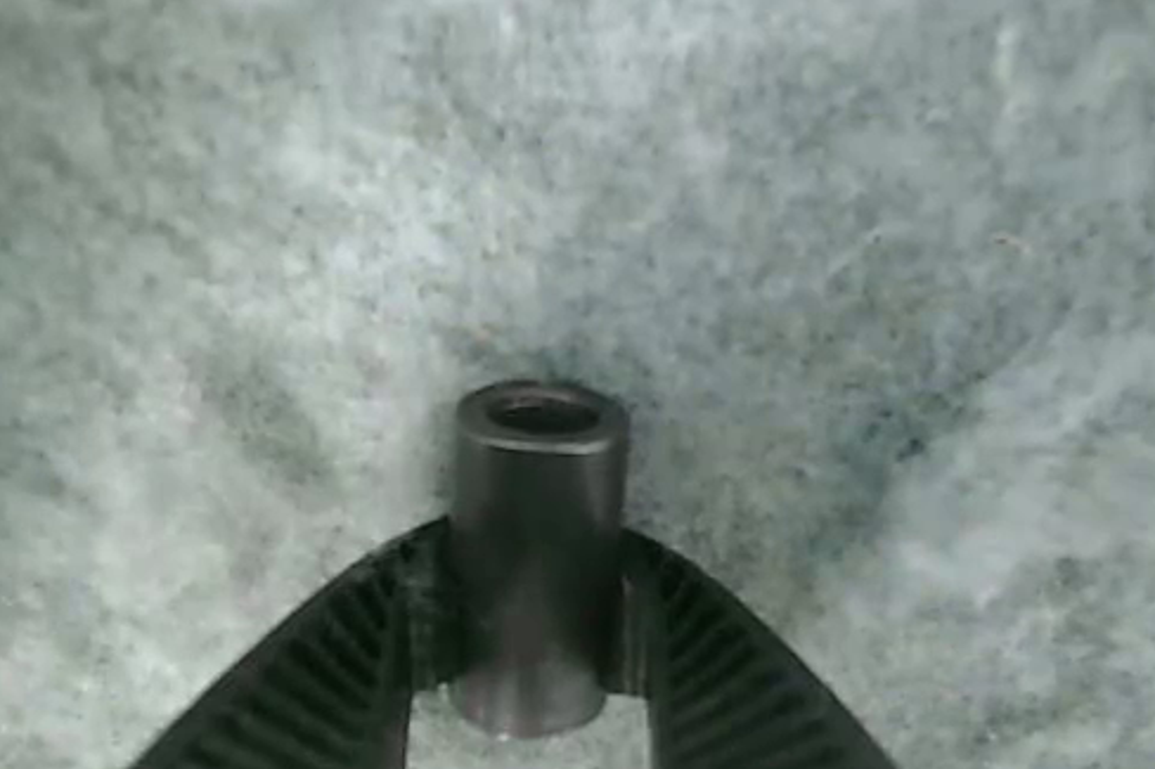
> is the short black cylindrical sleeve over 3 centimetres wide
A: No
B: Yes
A: No
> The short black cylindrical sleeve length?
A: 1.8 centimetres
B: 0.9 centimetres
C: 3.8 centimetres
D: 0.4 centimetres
C: 3.8 centimetres
